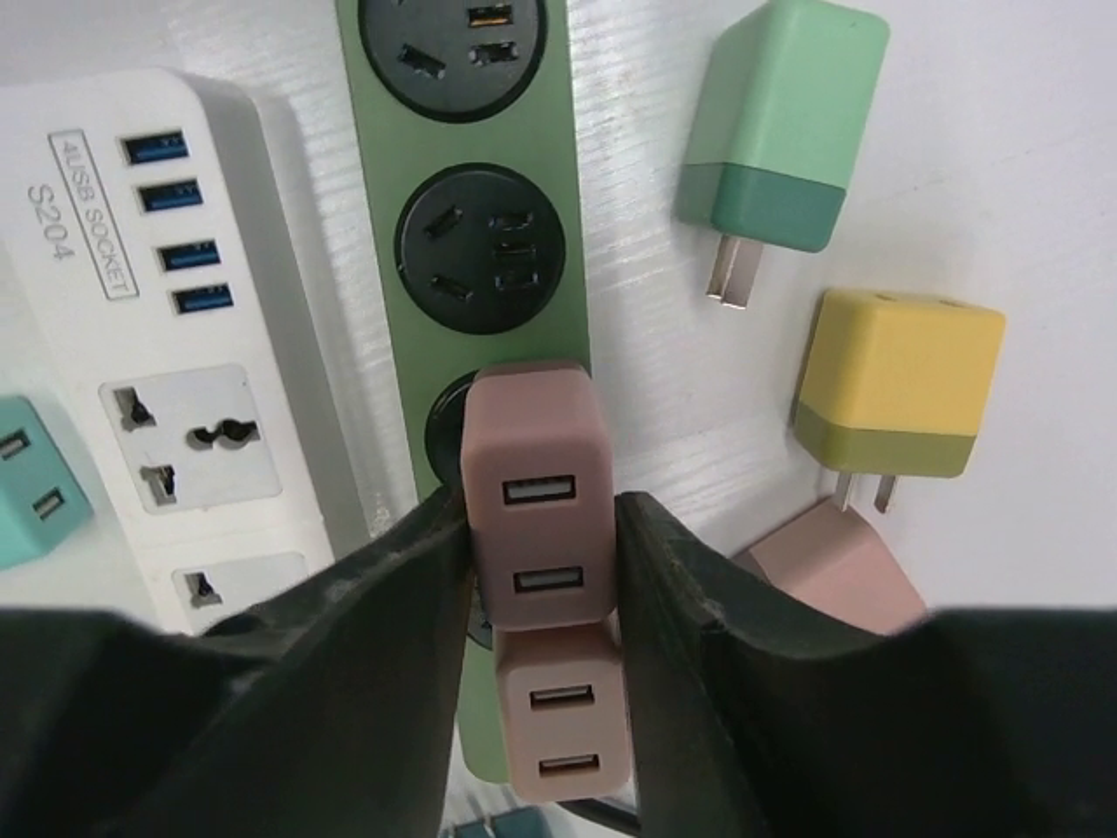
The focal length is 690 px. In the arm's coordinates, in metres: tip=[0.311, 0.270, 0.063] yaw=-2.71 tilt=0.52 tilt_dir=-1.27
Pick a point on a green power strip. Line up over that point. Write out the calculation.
Green power strip: at (409, 147)
Spot straight below the gripper: (542, 499)
Error right in the picture ≈ -0.026 m
Error up in the picture ≈ 0.072 m
Picture right, in the arm's axes = (cos(yaw), sin(yaw)) = (cos(-2.71), sin(-2.71)) = (-0.908, -0.418)
Picture up, in the arm's axes = (-sin(yaw), cos(yaw)) = (0.418, -0.908)
Move = error right × picture right + error up × picture up = -0.026 × (-0.908, -0.418) + 0.072 × (0.418, -0.908) = (0.054, -0.055) m
New position = tip + move = (0.311, 0.270) + (0.054, -0.055) = (0.365, 0.215) m
Distance to move = √(0.054² + (-0.055)²) = 0.077 m
Lined up before moving (within 0.02 m)? 0.077 ≥ 0.02, so no
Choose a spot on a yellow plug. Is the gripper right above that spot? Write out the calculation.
Yellow plug: at (894, 393)
Spot straight below the gripper: (542, 499)
Error right in the picture ≈ 0.089 m
Error up in the picture ≈ 0.015 m
Picture right, in the arm's axes = (cos(yaw), sin(yaw)) = (cos(-2.71), sin(-2.71)) = (-0.908, -0.418)
Picture up, in the arm's axes = (-sin(yaw), cos(yaw)) = (0.418, -0.908)
Move = error right × picture right + error up × picture up = 0.089 × (-0.908, -0.418) + 0.015 × (0.418, -0.908) = (-0.075, -0.051) m
New position = tip + move = (0.311, 0.270) + (-0.075, -0.051) = (0.236, 0.219) m
Distance to move = √((-0.075)² + (-0.051)²) = 0.091 m
Lined up (within 0.02 m)? 0.091 ≥ 0.02, so no
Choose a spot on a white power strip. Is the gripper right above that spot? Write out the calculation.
White power strip: at (145, 227)
Spot straight below the gripper: (542, 499)
Error right in the picture ≈ -0.082 m
Error up in the picture ≈ 0.056 m
Picture right, in the arm's axes = (cos(yaw), sin(yaw)) = (cos(-2.71), sin(-2.71)) = (-0.908, -0.418)
Picture up, in the arm's axes = (-sin(yaw), cos(yaw)) = (0.418, -0.908)
Move = error right × picture right + error up × picture up = -0.082 × (-0.908, -0.418) + 0.056 × (0.418, -0.908) = (0.098, -0.017) m
New position = tip + move = (0.311, 0.270) + (0.098, -0.017) = (0.409, 0.253) m
Distance to move = √(0.098² + (-0.017)²) = 0.099 m
Lined up (within 0.02 m)? 0.099 ≥ 0.02, so no
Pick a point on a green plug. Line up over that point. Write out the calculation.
Green plug: at (793, 74)
Spot straight below the gripper: (542, 499)
Error right in the picture ≈ 0.048 m
Error up in the picture ≈ 0.085 m
Picture right, in the arm's axes = (cos(yaw), sin(yaw)) = (cos(-2.71), sin(-2.71)) = (-0.908, -0.418)
Picture up, in the arm's axes = (-sin(yaw), cos(yaw)) = (0.418, -0.908)
Move = error right × picture right + error up × picture up = 0.048 × (-0.908, -0.418) + 0.085 × (0.418, -0.908) = (-0.008, -0.097) m
New position = tip + move = (0.311, 0.270) + (-0.008, -0.097) = (0.303, 0.173) m
Distance to move = √((-0.008)² + (-0.097)²) = 0.097 m
Lined up before moving (within 0.02 m)? 0.097 ≥ 0.02, so no
